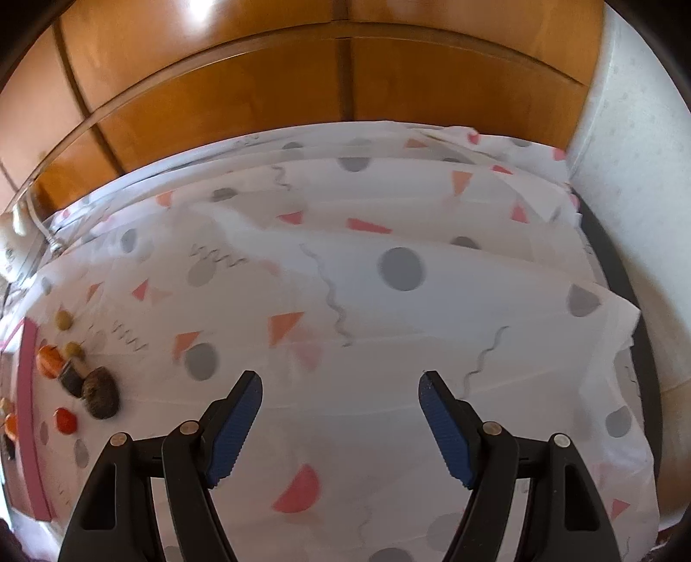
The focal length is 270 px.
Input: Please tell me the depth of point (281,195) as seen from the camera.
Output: Around 23.2 centimeters.
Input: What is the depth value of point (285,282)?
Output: Around 20.6 centimeters.
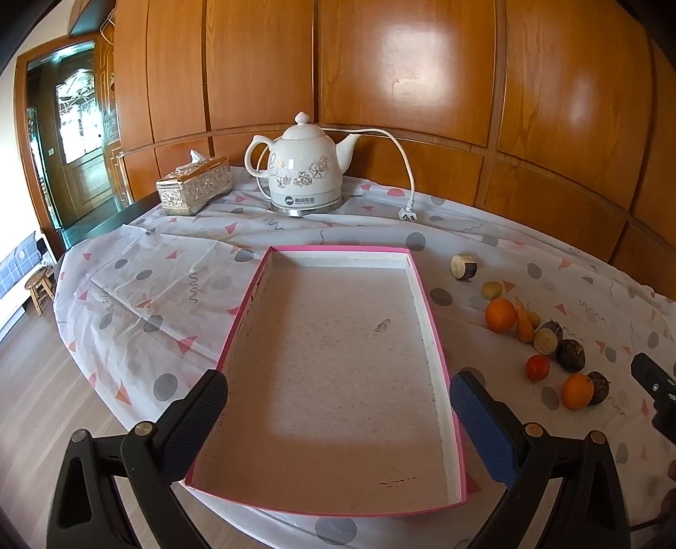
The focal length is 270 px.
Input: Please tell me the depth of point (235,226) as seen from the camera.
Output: Around 46.5 centimeters.
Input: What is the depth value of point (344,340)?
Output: Around 25.8 centimeters.
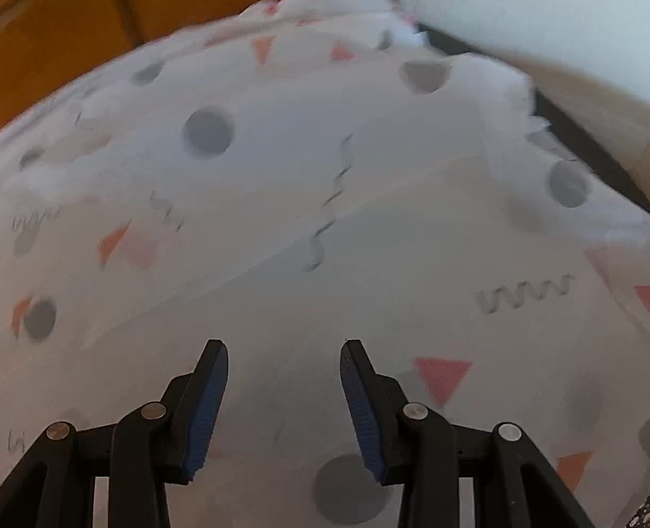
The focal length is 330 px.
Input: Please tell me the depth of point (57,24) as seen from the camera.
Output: Around 19.3 centimeters.
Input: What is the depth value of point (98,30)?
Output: Around 23.1 centimeters.
